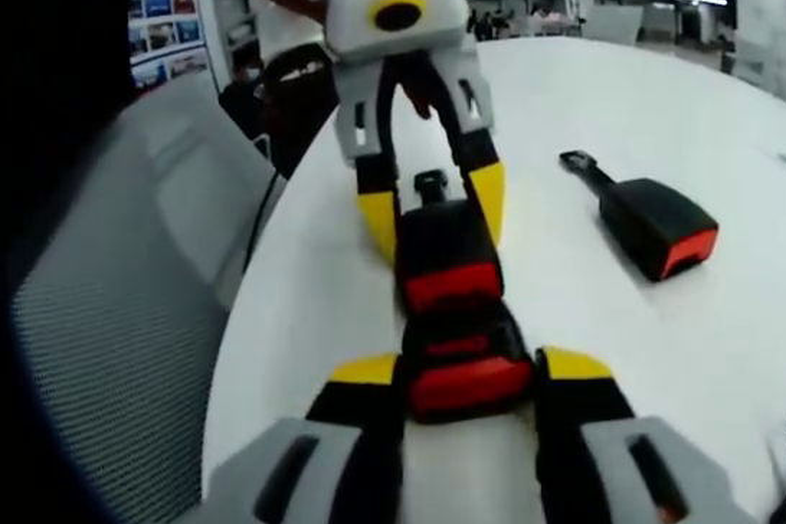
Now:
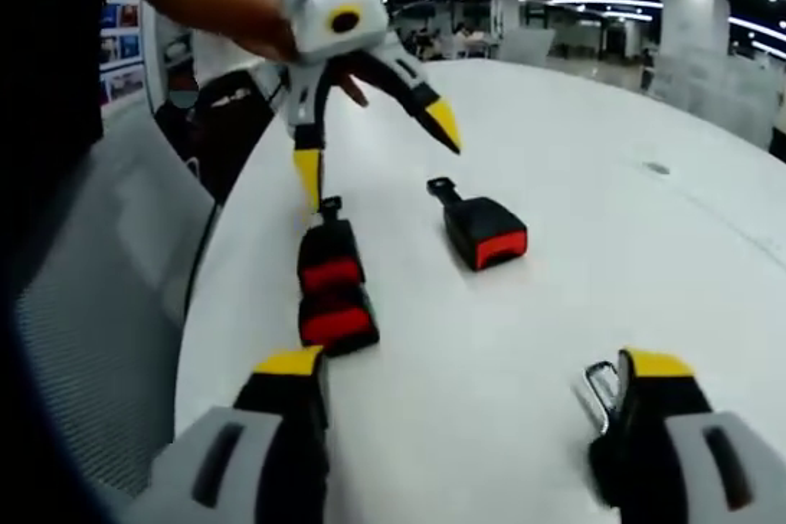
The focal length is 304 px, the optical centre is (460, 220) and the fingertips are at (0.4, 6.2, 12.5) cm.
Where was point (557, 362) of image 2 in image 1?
[764, 413]
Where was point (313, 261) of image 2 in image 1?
[421, 265]
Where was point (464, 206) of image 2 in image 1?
[624, 191]
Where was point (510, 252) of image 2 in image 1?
[696, 256]
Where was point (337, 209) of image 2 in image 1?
[441, 186]
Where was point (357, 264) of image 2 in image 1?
[495, 268]
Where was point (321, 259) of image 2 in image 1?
[436, 265]
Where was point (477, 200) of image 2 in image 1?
[638, 183]
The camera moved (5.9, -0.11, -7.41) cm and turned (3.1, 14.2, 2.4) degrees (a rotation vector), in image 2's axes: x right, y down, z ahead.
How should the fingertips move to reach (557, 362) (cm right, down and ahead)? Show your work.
In image 1: (764, 413)
Lens distortion: too large to triangulate
Estimated depth ≈ 16.5 cm
Right of the camera ≈ 5.9 cm
Down from the camera ≈ 8.7 cm
From the fingertips = (right, down, depth) - fingertips = (5.9, 8.7, 16.5) - (0.4, 6.2, 12.5) = (5.5, 2.5, 4.0) cm
Between the fingers? no
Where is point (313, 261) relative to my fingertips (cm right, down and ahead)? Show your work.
In image 1: (421, 265)
Lens distortion: too large to triangulate
Estimated depth ≈ 20.1 cm
Right of the camera ≈ -10.7 cm
Down from the camera ≈ 3.0 cm
From the fingertips = (right, down, depth) - fingertips = (-10.7, 3.0, 20.1) - (0.4, 6.2, 12.5) = (-11.1, -3.2, 7.6) cm
Between the fingers? no
